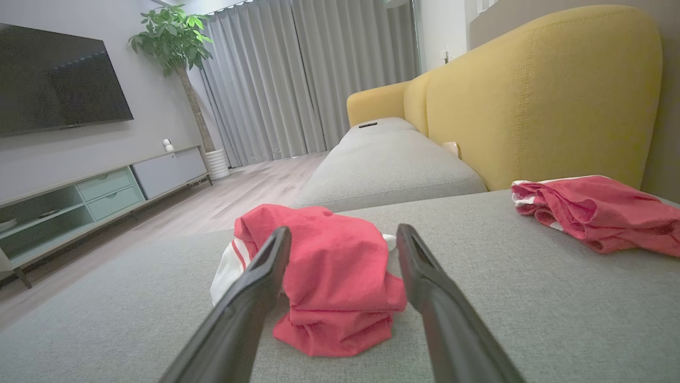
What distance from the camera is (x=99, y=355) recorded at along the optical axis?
0.281m

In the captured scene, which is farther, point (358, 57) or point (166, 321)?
point (358, 57)

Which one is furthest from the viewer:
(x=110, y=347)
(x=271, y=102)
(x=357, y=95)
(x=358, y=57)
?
(x=271, y=102)

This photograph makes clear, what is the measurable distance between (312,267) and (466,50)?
1.980 meters

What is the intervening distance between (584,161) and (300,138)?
375.2 cm

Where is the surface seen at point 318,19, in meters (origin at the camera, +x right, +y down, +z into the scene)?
(-0.284, -2.506, 3.342)

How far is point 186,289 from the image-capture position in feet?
1.181

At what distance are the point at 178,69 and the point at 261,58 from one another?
3.532 ft

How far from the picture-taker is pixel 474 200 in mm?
453

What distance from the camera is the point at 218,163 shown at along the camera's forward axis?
3.469 metres

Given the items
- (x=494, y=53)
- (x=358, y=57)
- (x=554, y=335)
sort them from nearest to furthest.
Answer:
(x=554, y=335)
(x=494, y=53)
(x=358, y=57)

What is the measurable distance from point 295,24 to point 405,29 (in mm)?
1432

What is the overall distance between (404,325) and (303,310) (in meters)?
0.092

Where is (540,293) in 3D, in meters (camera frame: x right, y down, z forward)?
(0.184, 0.075, 0.235)

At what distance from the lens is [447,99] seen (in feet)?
3.593

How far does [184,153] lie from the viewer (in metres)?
2.789

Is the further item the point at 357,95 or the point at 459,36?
the point at 357,95

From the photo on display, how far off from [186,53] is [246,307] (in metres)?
3.844

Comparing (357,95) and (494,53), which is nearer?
(494,53)

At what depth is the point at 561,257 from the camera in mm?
271

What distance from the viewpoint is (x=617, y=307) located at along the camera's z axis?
0.207 meters

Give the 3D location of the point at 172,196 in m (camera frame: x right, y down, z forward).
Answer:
(-1.960, -0.188, 3.023)

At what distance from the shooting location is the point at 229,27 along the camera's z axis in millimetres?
3499
